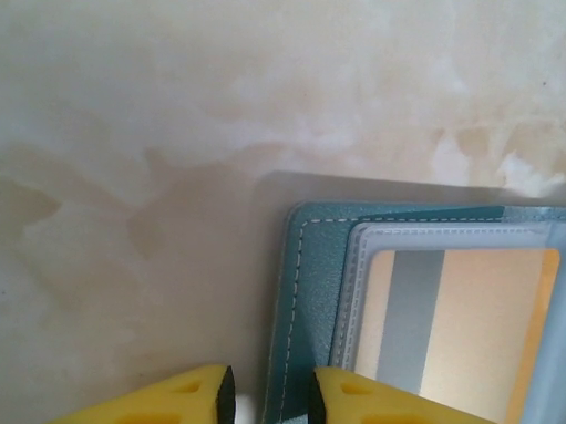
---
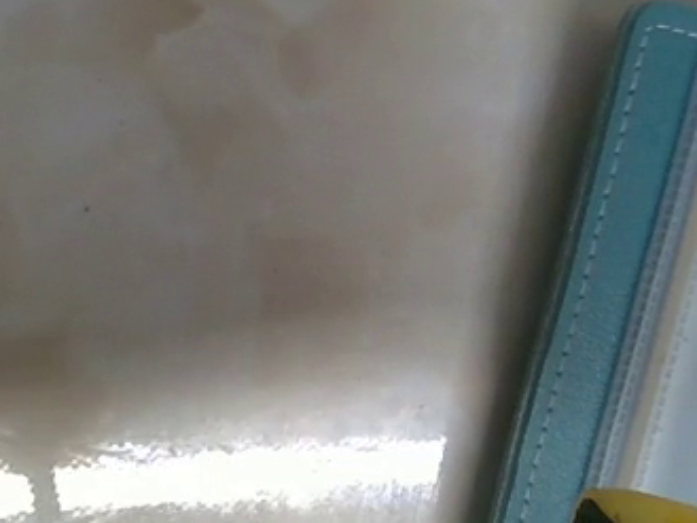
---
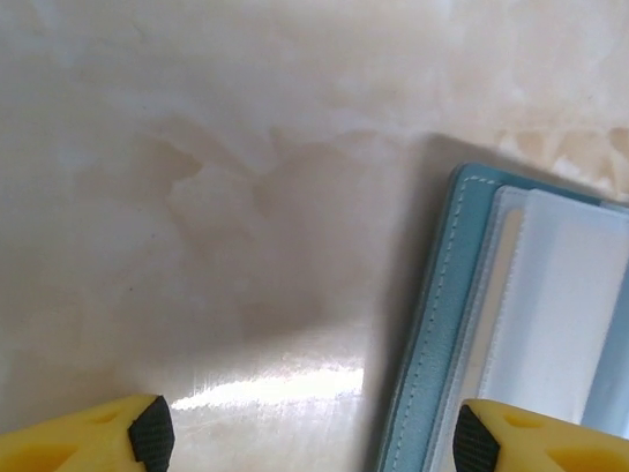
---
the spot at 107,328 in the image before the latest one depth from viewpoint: 11.0 cm.
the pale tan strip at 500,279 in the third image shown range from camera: 12.4 cm.
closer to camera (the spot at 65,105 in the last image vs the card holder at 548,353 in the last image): The spot at 65,105 in the last image.
